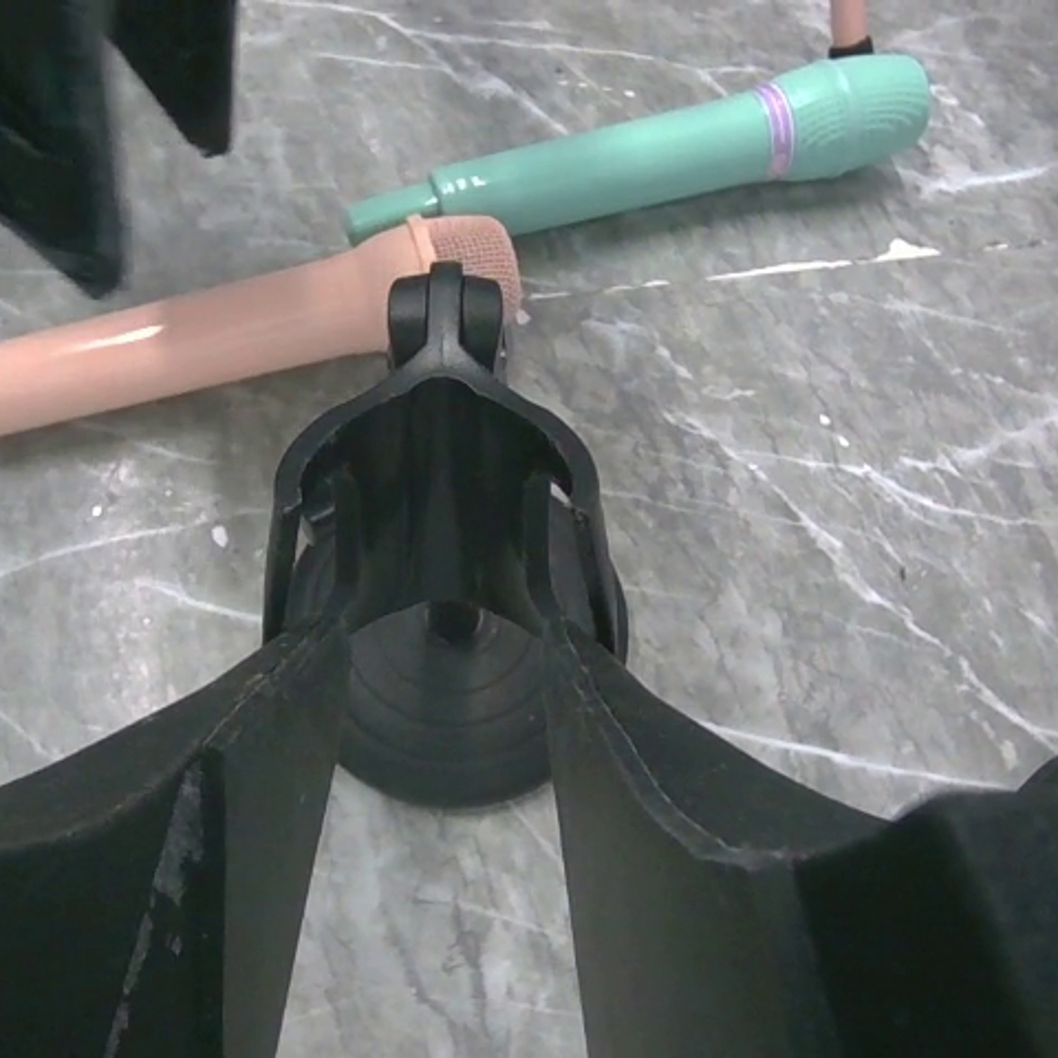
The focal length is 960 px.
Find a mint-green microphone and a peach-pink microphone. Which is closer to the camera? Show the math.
Mint-green microphone: pixel (838, 115), depth ≈ 37.0 cm
Peach-pink microphone: pixel (292, 318), depth ≈ 33.3 cm
Depths: 33.3 < 37.0
Closer: peach-pink microphone
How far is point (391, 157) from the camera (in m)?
0.404
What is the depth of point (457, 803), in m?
0.293
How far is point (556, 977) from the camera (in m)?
0.286
